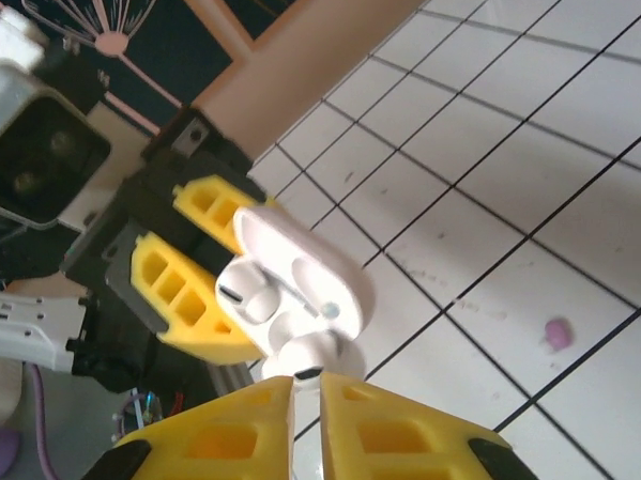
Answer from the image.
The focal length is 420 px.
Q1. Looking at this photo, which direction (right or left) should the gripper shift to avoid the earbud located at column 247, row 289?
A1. Right.

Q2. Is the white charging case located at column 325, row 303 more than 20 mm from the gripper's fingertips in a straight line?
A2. Yes.

